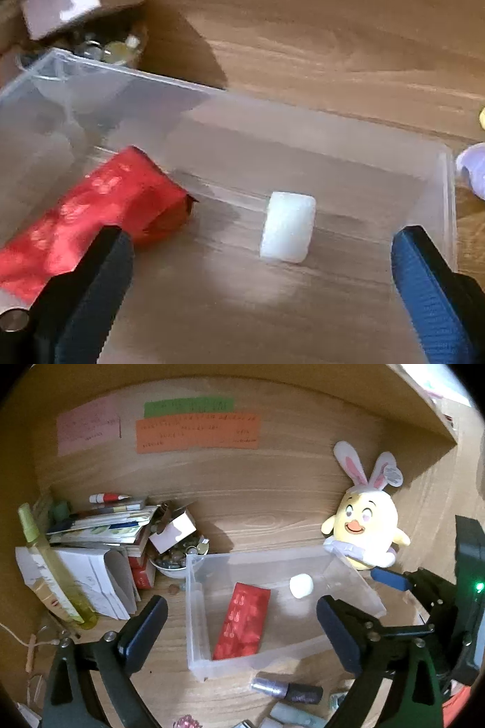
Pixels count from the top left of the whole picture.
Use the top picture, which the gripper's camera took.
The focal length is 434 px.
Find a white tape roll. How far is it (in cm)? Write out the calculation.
Pixel: (286, 225)
Edges: (264, 223), (312, 231)
Span in pixels = sqrt((312 - 264)^2 + (231 - 223)^2) = 49 px
Actual span: about 2.7 cm
Depth = focal length * actual span / span in pixels = 434 * 2.7 / 49 = 23.9 cm
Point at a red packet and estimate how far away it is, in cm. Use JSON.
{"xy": [79, 219], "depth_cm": 23.2}
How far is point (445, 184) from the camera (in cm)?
20.4
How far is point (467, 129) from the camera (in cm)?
34.1
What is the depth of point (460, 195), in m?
0.299
